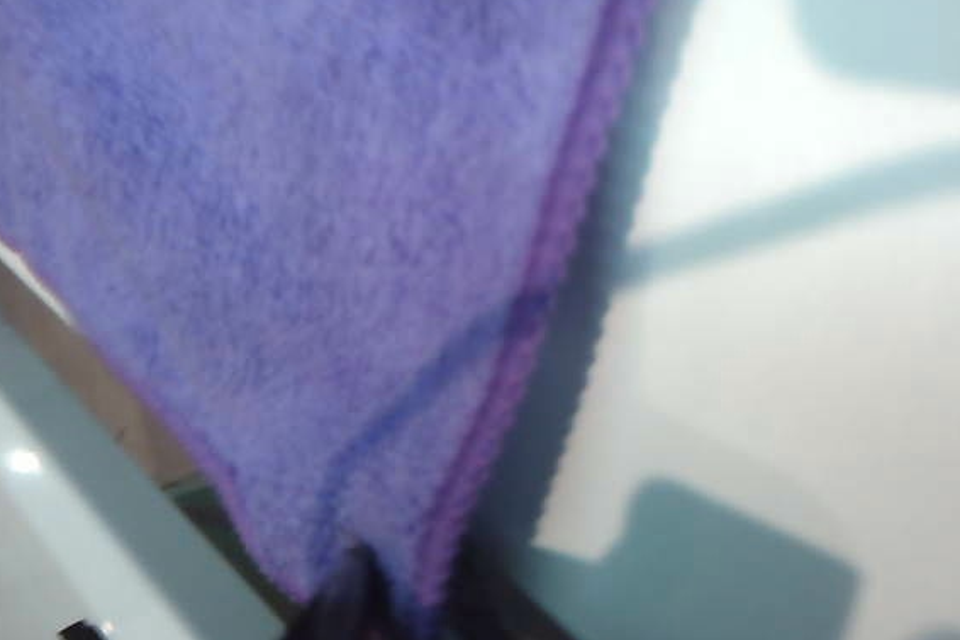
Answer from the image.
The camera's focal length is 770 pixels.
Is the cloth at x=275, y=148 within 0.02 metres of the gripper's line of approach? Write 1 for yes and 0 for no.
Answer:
0
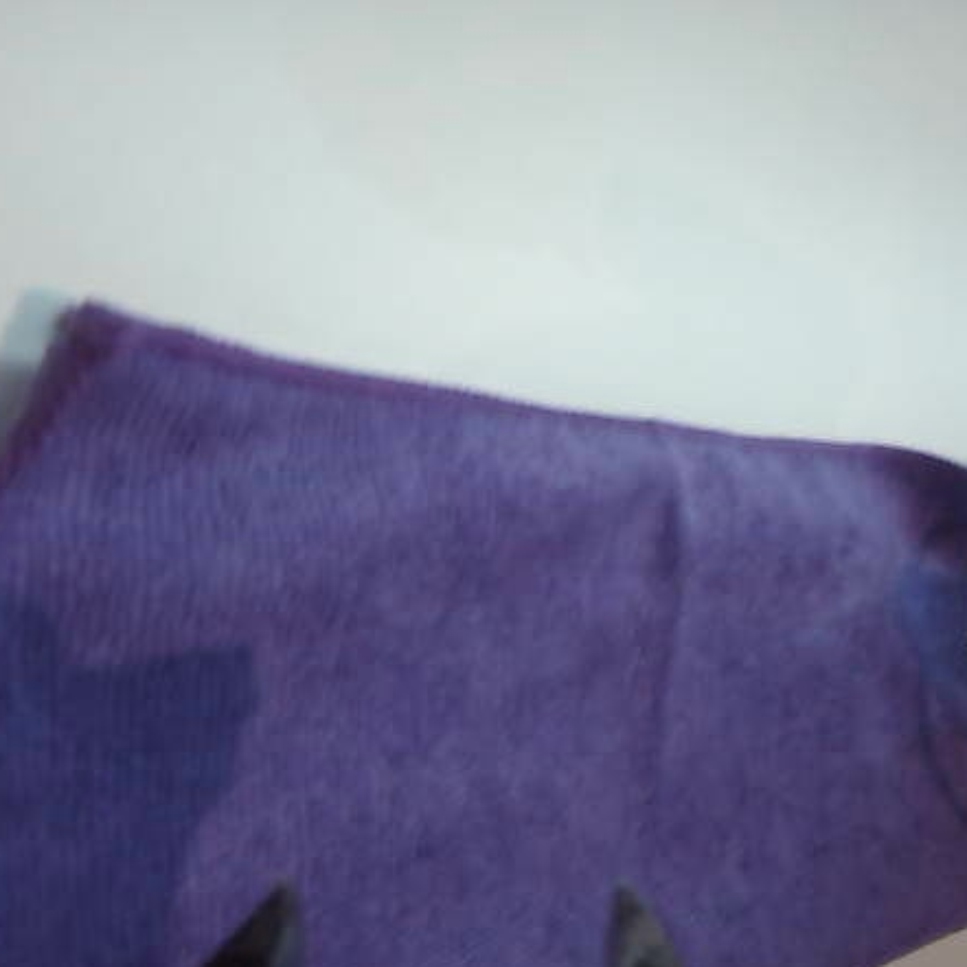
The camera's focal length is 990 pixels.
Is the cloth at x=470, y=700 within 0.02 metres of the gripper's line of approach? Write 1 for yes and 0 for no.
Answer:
0
